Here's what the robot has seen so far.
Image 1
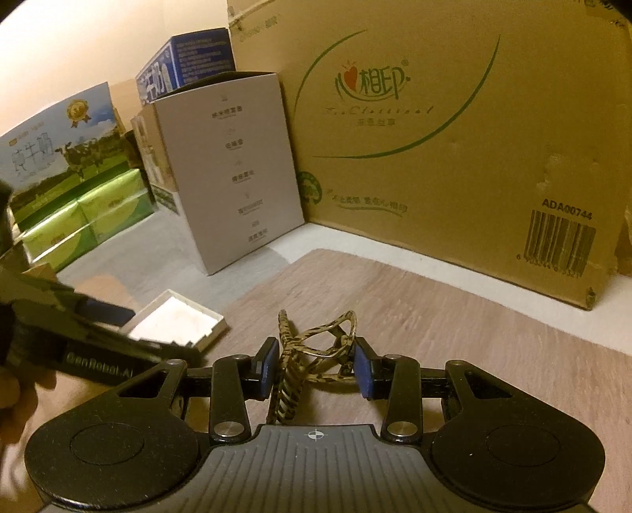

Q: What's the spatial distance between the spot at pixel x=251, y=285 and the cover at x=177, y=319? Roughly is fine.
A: 7cm.
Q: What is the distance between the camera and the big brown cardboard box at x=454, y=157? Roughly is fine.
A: 19cm.
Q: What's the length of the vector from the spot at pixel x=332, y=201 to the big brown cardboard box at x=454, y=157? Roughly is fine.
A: 14cm.
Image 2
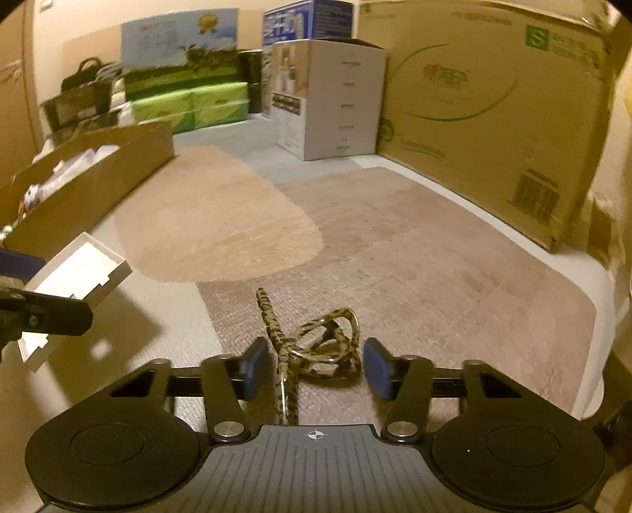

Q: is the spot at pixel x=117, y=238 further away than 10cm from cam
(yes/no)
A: Yes.
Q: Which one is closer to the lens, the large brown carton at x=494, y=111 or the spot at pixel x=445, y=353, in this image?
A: The spot at pixel x=445, y=353.
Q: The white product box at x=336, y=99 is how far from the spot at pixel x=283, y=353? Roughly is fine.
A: 36cm.
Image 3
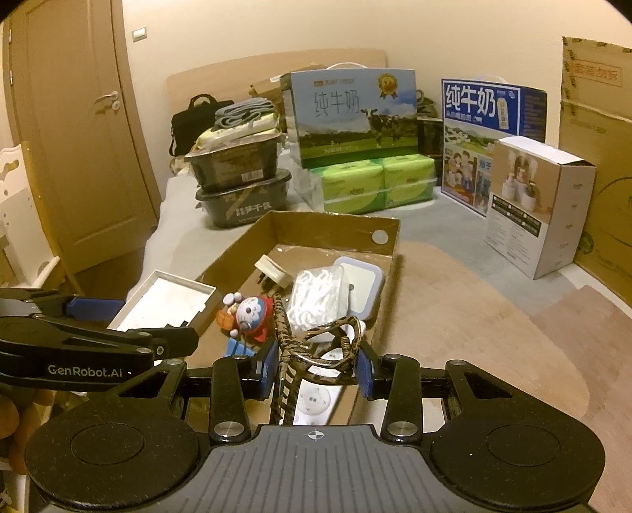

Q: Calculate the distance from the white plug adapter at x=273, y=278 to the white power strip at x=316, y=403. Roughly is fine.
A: 18cm.
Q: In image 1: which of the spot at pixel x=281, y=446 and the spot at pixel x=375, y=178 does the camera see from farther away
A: The spot at pixel x=375, y=178.
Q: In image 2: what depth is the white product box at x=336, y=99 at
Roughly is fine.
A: 36cm.
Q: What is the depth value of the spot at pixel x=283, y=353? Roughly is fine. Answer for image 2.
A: 13cm.
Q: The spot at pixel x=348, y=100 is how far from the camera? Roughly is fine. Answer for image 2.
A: 37cm.
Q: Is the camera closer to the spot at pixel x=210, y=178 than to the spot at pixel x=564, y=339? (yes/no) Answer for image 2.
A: No.
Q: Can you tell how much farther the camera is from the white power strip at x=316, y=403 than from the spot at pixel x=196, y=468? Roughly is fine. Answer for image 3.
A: 20cm.
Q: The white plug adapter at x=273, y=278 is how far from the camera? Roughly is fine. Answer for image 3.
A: 37cm.
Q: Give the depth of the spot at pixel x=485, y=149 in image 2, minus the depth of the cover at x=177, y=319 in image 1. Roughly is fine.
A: 6cm.
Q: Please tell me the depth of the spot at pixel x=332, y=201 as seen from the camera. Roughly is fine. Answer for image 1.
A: 30cm.
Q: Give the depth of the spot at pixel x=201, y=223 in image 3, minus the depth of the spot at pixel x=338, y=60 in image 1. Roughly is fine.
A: 44cm.
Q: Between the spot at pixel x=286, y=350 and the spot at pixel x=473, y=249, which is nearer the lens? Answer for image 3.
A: The spot at pixel x=286, y=350.
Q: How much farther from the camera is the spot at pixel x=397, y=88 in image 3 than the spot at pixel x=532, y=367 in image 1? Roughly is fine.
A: 36cm.
